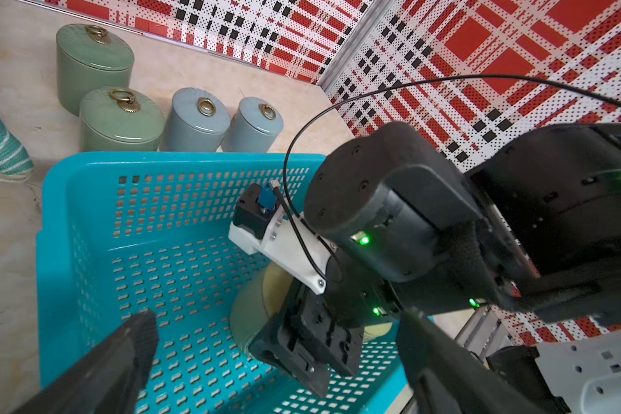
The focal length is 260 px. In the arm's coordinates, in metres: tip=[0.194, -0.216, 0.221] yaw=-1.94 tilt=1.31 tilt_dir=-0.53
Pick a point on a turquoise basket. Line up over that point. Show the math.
Turquoise basket: at (135, 249)
Spot straight below the gripper: (147, 406)
Error right in the picture ≈ -0.055 m
Error up in the picture ≈ 0.125 m
Picture right, in the arm's axes = (cos(yaw), sin(yaw)) = (cos(-1.94), sin(-1.94)) = (-0.361, -0.933)
Picture up, in the arm's axes = (-sin(yaw), cos(yaw)) = (0.933, -0.361)
Move = error right × picture right + error up × picture up = -0.055 × (-0.361, -0.933) + 0.125 × (0.933, -0.361) = (0.136, 0.006) m
Goal = tip + move = (0.194, -0.216) + (0.136, 0.006) = (0.330, -0.210) m
Length of the move = √(0.136² + 0.006²) = 0.136 m
Lined up already (within 0.02 m)? 0.136 ≥ 0.02, so no
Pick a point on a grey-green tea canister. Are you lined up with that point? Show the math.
Grey-green tea canister: at (94, 54)
Spot straight below the gripper: (147, 406)
Error right in the picture ≈ -0.175 m
Error up in the picture ≈ 0.284 m
Picture right, in the arm's axes = (cos(yaw), sin(yaw)) = (cos(-1.94), sin(-1.94)) = (-0.361, -0.933)
Picture up, in the arm's axes = (-sin(yaw), cos(yaw)) = (0.933, -0.361)
Move = error right × picture right + error up × picture up = -0.175 × (-0.361, -0.933) + 0.284 × (0.933, -0.361) = (0.328, 0.061) m
Goal = tip + move = (0.194, -0.216) + (0.328, 0.061) = (0.522, -0.155) m
Length of the move = √(0.328² + 0.061²) = 0.334 m
Lined up (within 0.02 m)? 0.334 ≥ 0.02, so no
